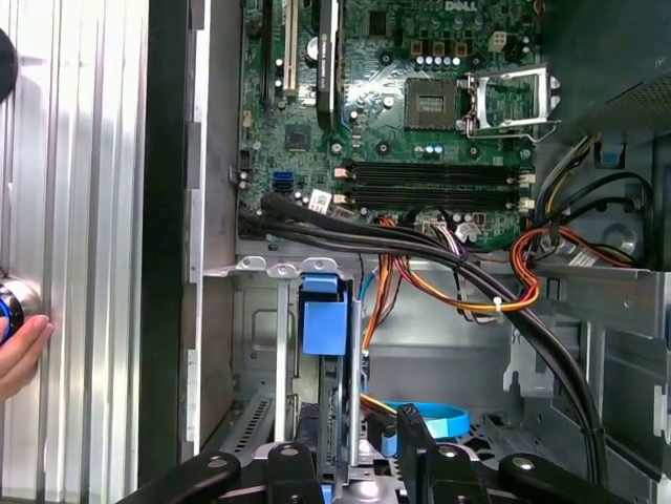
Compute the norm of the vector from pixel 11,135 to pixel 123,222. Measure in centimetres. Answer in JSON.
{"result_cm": 12.8}
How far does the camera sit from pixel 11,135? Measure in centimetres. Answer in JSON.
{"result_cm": 36.6}
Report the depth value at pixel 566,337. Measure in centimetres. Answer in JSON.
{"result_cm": 35.0}
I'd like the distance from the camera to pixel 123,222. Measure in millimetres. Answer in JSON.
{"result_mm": 365}
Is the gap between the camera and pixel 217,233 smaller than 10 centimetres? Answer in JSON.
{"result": false}
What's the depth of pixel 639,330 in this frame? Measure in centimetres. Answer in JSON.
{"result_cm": 21.5}
